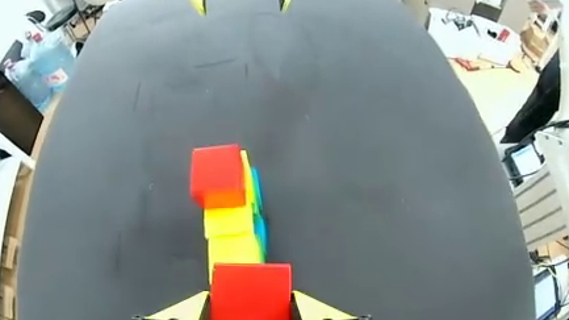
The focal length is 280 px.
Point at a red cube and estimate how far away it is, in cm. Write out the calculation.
Position in the image: (250, 298)
Edges: (210, 302), (291, 302)
Span in pixels = 291 - 210 = 81 px
Real span ≈ 3.1 cm
Distance from the camera = focal length · real span / span in pixels = 280 · 3.1 / 81 = 10.7 cm
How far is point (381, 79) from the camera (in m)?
0.330
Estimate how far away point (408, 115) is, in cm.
30.4
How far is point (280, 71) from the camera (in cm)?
35.1
